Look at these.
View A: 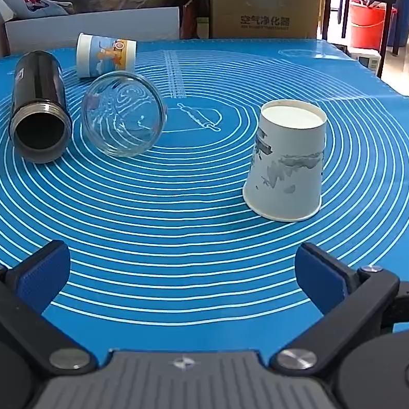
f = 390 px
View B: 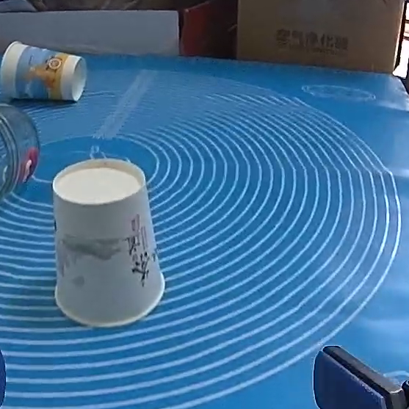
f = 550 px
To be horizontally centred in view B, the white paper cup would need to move right.
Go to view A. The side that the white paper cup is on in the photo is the right.
